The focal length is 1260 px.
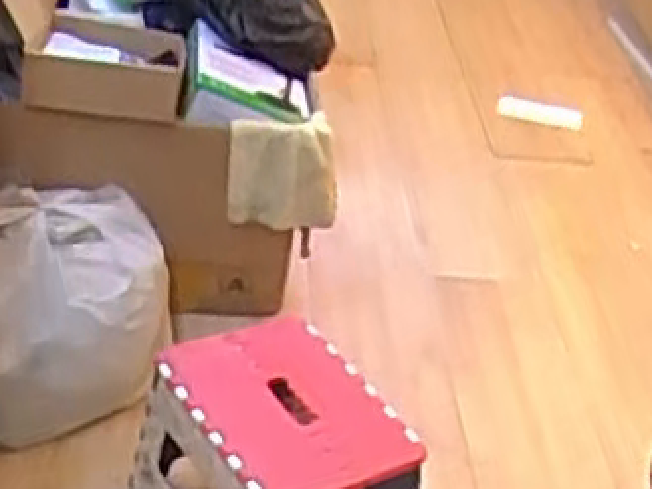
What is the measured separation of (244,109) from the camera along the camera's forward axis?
1.656m

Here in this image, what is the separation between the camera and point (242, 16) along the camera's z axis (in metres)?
1.782

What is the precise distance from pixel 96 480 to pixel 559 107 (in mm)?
1279

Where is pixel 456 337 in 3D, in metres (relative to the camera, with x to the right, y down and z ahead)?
(0.190, 0.135, 1.866)

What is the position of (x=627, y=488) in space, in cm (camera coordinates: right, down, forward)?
(40.5, 32.8, 174.6)

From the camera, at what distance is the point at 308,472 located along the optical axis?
51.05 inches

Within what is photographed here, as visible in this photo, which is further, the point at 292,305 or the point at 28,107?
the point at 292,305

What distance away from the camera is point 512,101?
2.489 metres

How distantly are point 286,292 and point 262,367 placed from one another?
417 mm

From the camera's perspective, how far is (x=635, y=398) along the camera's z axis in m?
1.831

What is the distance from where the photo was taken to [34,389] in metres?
1.478

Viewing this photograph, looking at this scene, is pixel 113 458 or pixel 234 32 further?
pixel 234 32

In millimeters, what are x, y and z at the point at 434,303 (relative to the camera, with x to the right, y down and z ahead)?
(168, 91, 1973)

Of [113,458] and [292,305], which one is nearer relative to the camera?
[113,458]

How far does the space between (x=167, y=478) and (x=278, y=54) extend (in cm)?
62.8

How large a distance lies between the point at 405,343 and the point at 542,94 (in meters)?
0.833

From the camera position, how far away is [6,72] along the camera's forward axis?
68.18 inches

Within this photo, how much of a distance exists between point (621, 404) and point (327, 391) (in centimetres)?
56.2

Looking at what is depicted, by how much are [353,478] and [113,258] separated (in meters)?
0.464

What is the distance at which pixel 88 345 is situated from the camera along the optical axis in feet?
4.961

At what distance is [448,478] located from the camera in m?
1.585
